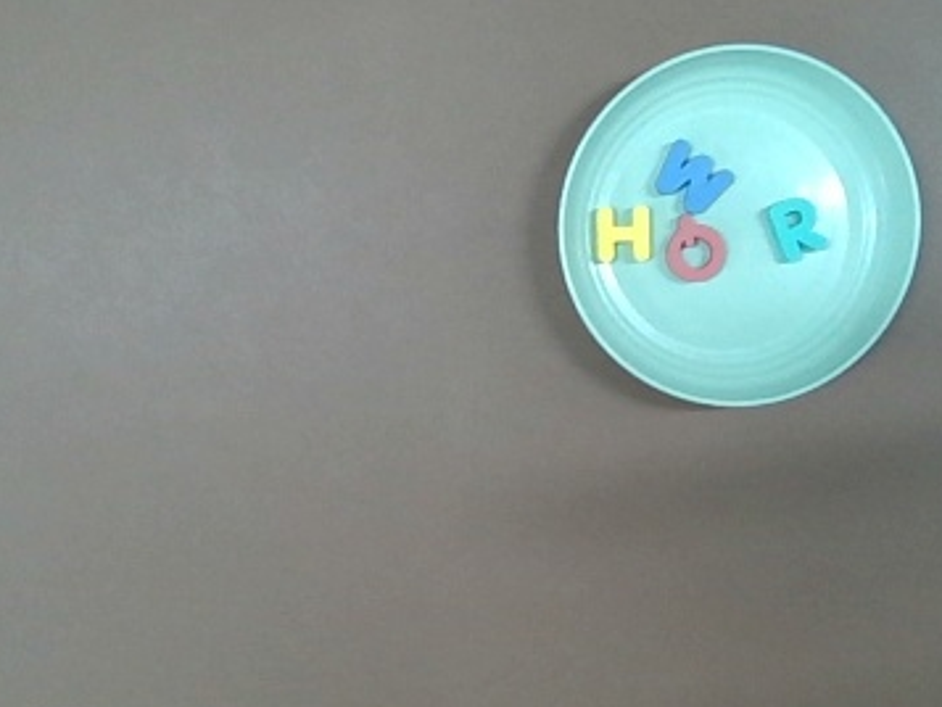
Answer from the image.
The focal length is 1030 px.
I'm wondering whether the plate is less wide than 31 centimetres. True or false? Answer: True.
Estimate the distance between the camera and the plate. Roughly is fine. Don't use digits. Answer: Fifty-nine centimetres.
